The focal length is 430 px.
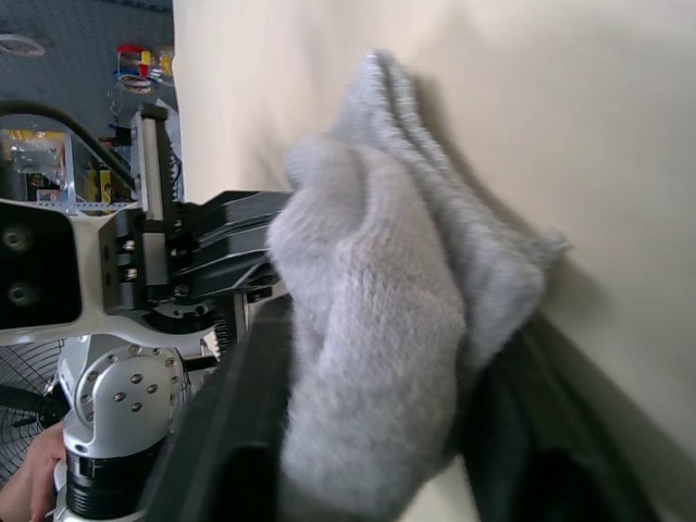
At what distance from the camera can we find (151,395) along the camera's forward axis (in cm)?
22.8

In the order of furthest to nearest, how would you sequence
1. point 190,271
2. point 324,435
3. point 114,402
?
point 114,402 > point 190,271 > point 324,435

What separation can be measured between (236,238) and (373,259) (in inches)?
3.20

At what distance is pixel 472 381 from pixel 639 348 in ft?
0.083

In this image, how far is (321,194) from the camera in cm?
6.8

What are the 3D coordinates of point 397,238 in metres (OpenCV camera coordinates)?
(0.007, -0.002, 0.063)

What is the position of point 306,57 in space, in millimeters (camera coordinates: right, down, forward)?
(-18, -83, 179)

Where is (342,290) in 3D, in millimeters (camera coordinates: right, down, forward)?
(-1, 5, 60)

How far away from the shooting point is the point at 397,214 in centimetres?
6.6

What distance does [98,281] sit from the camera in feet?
0.515

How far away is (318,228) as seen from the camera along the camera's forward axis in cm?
6.5

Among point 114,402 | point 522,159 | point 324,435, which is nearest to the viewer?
point 324,435

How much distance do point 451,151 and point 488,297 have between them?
39 millimetres

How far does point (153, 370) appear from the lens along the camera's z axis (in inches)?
8.90

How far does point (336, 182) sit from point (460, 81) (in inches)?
1.64

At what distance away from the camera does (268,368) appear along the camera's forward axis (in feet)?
0.211

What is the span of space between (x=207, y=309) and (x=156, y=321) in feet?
0.064

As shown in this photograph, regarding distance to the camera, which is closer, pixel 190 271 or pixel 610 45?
pixel 610 45

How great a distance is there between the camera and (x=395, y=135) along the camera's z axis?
0.287 ft

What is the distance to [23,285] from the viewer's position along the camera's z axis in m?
0.135

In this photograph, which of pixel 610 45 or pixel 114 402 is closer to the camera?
pixel 610 45

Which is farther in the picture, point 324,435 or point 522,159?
point 522,159

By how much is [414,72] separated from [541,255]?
0.059 metres
